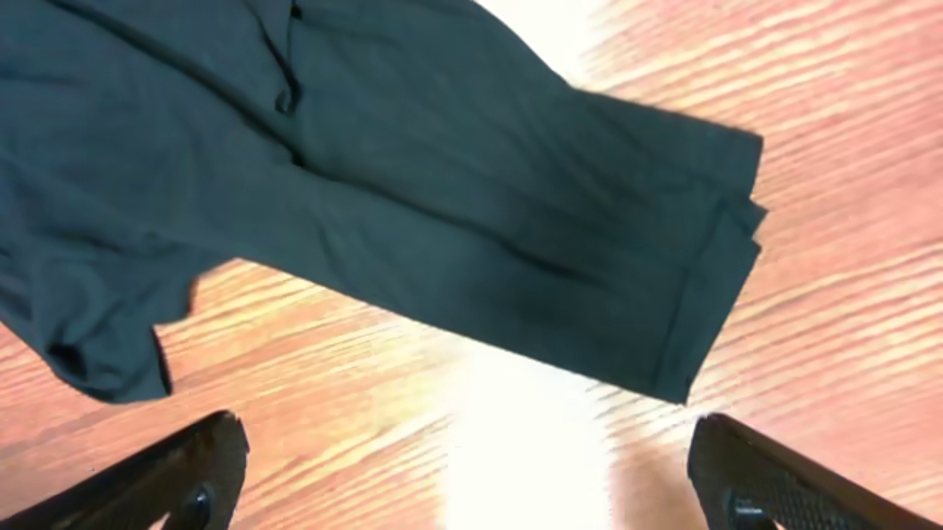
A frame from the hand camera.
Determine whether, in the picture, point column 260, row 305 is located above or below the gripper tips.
Above
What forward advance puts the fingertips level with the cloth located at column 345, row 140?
9.6 inches
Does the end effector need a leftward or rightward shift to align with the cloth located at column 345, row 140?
Left
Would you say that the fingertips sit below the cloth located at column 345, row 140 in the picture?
Yes
